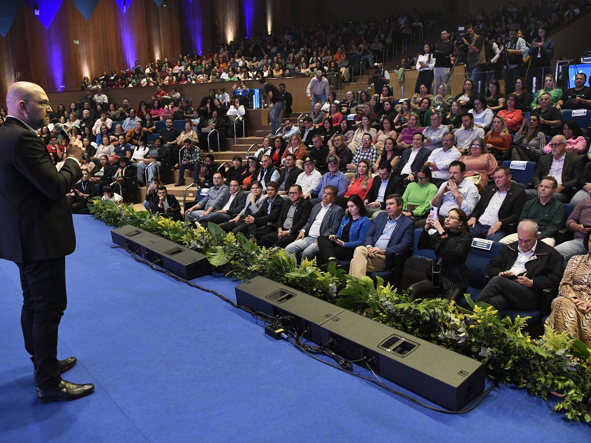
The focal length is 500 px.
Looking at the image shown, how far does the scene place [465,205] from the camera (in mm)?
5104

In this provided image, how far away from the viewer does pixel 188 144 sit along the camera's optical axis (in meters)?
9.52

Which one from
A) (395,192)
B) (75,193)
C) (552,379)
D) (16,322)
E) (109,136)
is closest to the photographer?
(552,379)

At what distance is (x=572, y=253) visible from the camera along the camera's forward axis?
4.12 meters

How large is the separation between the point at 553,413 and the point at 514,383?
1.00 feet

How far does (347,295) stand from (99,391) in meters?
1.81

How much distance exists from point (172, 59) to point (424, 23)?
9.48 m

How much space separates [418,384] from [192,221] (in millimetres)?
4385

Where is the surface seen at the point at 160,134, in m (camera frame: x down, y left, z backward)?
(-1.91, 2.95, -10.88)

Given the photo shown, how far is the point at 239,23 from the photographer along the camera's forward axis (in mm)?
19764

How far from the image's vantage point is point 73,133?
11.5 metres

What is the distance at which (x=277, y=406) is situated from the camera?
8.78 ft

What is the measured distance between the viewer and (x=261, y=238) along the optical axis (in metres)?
5.84

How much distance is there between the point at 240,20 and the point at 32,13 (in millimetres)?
7414

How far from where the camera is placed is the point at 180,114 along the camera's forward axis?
1206cm

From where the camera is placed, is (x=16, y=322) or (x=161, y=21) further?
(x=161, y=21)

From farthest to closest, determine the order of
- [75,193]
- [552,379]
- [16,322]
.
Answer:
[75,193] > [16,322] > [552,379]

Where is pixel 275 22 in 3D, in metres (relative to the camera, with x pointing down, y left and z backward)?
(-7.91, 0.78, -19.79)

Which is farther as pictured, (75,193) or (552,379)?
(75,193)

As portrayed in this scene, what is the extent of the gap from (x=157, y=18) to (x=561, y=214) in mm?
18252

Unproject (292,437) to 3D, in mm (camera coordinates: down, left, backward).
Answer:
(1052, 17, -2420)

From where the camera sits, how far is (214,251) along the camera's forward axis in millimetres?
4963

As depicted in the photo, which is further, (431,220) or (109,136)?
(109,136)
